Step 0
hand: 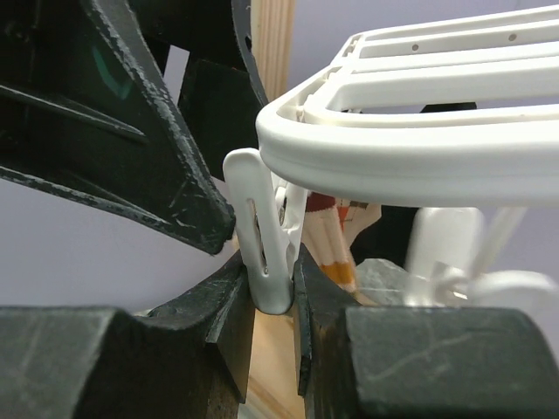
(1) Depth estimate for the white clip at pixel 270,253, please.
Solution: 10.7 centimeters
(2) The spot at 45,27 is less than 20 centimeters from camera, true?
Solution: yes
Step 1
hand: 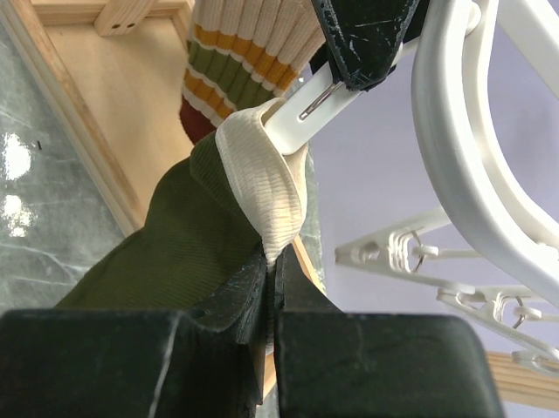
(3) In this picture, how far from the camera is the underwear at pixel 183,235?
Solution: 16.1 centimeters
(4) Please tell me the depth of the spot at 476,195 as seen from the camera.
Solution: 8.2 centimeters
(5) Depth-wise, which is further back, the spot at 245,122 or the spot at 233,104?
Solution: the spot at 233,104
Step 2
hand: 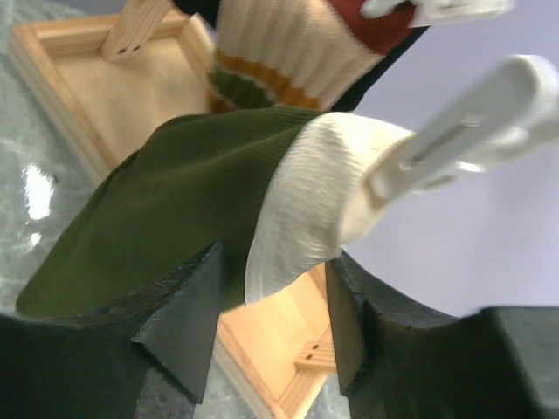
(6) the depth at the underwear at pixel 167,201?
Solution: 16.1 centimeters
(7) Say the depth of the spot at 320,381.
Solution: 50.6 centimeters
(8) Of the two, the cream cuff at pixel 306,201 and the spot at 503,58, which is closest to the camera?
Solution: the cream cuff at pixel 306,201
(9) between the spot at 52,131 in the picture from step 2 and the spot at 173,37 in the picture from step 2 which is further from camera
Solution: the spot at 173,37 in the picture from step 2
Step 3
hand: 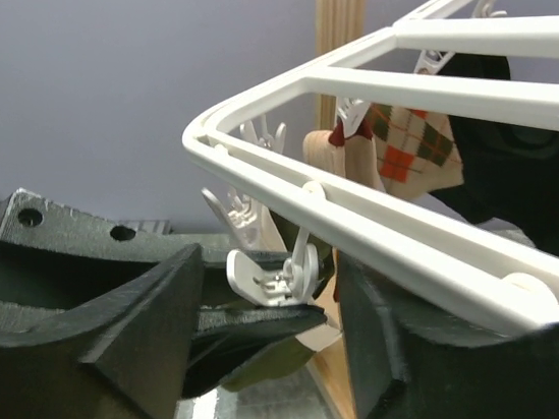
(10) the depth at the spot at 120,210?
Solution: 73.3 centimeters
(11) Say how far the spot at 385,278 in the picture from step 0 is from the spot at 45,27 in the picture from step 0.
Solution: 65.9 centimeters
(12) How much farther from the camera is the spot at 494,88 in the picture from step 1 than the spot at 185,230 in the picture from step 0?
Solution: 43.5 centimeters
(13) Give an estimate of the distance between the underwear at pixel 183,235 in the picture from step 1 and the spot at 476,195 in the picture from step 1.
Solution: 12.5 centimeters
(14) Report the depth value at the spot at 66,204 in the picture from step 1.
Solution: 38.8 centimeters
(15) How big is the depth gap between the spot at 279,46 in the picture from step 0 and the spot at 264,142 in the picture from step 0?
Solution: 25.6 centimeters
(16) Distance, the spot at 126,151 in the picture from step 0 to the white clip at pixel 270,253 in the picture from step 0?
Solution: 5.2 centimeters
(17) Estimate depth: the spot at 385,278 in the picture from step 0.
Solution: 67.1 centimeters
